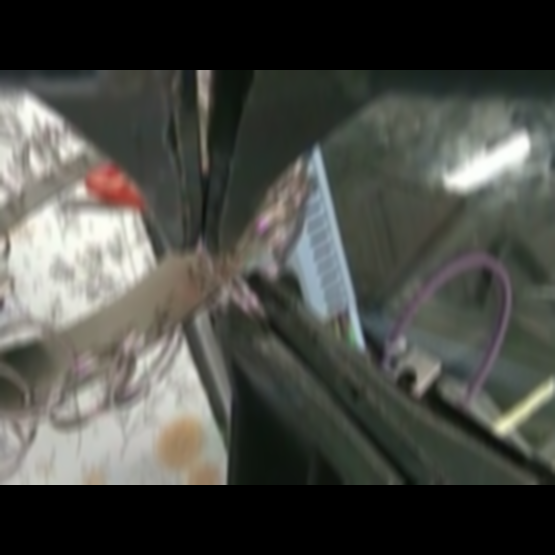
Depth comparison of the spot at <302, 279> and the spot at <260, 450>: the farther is the spot at <302, 279>.
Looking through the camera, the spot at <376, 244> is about 62.7cm away.
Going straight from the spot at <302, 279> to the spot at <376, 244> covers 7.4cm.
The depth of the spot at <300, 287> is 58.9cm.
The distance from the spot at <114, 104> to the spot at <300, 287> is 51.0cm.
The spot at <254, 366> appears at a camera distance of 16.6cm.
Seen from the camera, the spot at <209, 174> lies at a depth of 10.6cm.
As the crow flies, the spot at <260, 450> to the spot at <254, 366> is 4.4cm.
